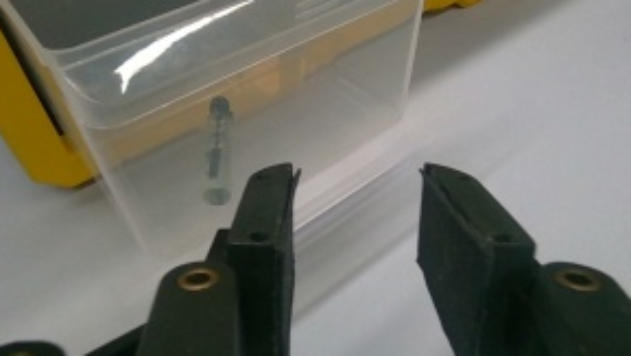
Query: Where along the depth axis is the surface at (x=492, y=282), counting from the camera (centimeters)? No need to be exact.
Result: approximately 7cm
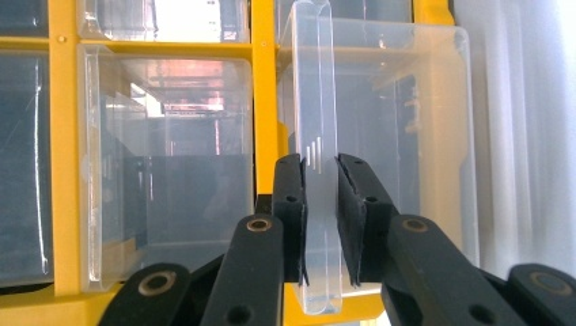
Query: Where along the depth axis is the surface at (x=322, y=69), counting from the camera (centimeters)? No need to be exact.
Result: approximately 9cm
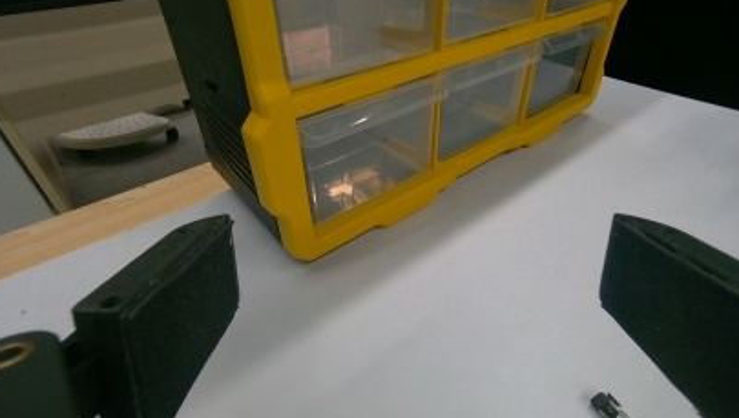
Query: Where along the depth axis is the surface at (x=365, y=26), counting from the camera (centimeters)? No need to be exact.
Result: approximately 23cm
